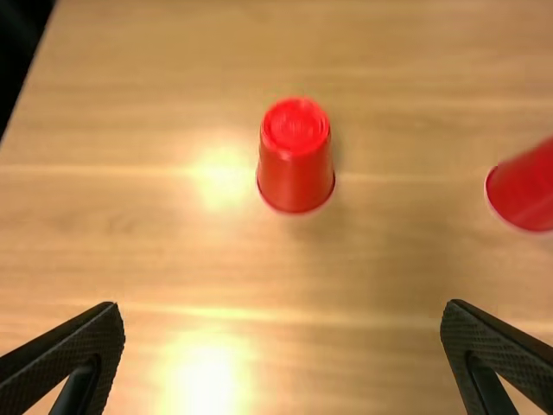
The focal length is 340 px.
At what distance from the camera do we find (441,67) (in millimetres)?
455

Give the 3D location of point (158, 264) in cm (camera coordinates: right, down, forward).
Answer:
(-13.5, 6.6, 37.8)

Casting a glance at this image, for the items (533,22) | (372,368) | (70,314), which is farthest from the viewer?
(533,22)

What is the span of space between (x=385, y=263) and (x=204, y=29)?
413 mm

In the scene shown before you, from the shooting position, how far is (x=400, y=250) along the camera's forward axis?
1.222 ft

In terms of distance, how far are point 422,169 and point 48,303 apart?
45.3cm

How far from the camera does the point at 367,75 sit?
454 millimetres

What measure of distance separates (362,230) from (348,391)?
0.541ft

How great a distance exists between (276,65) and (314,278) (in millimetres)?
294

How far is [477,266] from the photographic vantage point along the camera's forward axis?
14.30 inches

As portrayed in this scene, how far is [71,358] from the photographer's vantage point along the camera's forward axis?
64 mm

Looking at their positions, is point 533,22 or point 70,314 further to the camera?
point 533,22

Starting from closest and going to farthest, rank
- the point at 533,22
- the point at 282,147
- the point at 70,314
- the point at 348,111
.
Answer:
the point at 282,147 → the point at 70,314 → the point at 348,111 → the point at 533,22

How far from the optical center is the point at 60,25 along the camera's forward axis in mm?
507

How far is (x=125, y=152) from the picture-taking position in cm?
42.9

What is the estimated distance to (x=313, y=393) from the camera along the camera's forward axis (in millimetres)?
328

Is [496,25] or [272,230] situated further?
[496,25]

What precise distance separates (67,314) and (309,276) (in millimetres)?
266

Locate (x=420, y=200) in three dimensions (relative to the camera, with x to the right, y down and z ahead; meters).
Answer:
(0.164, -0.007, 0.391)

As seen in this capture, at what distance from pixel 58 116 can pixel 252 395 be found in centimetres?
42.8

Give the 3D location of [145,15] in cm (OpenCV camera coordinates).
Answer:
(-20.3, -28.8, 50.8)

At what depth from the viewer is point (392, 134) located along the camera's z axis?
0.422 metres

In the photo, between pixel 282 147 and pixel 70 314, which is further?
pixel 70 314
